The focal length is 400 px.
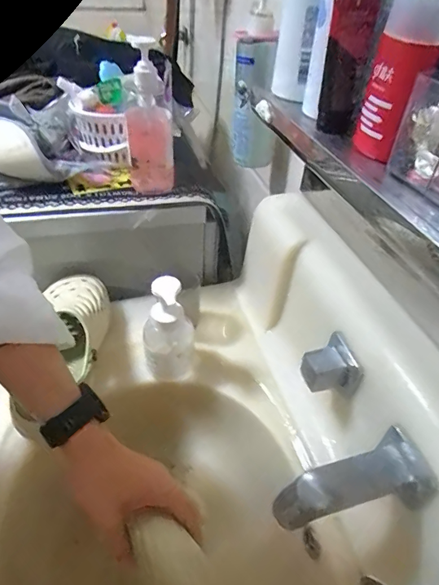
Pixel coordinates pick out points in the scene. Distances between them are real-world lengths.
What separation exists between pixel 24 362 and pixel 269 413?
1.018ft

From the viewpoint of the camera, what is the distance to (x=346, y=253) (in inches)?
19.82

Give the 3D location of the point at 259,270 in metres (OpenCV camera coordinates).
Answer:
(0.064, -0.035, 0.650)

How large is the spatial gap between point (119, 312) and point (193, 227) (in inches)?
7.00

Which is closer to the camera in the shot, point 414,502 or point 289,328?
point 414,502

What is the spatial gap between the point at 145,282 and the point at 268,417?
0.912 ft

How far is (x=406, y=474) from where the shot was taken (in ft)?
1.139

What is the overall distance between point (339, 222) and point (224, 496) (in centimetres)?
42.7

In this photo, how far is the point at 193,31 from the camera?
3.776 ft

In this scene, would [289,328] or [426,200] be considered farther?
[289,328]

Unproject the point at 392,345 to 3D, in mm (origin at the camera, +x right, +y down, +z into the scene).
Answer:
(172, 52, 401)

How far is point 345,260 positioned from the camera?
49.2 centimetres

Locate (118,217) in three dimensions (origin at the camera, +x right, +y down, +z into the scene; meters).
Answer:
(-0.158, -0.117, 0.632)

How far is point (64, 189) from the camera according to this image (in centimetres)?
61.6

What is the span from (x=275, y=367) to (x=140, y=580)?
0.301 metres

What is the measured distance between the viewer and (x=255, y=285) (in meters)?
0.666

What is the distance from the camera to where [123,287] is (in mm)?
648

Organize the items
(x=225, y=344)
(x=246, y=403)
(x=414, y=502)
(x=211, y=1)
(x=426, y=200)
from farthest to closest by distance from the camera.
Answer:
(x=211, y=1) → (x=225, y=344) → (x=246, y=403) → (x=414, y=502) → (x=426, y=200)

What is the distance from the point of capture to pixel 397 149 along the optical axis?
31.6 centimetres

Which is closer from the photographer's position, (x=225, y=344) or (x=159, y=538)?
(x=159, y=538)

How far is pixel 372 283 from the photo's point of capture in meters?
0.460

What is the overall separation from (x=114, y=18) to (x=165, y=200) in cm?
149.4

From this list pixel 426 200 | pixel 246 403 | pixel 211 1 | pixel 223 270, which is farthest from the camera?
pixel 211 1
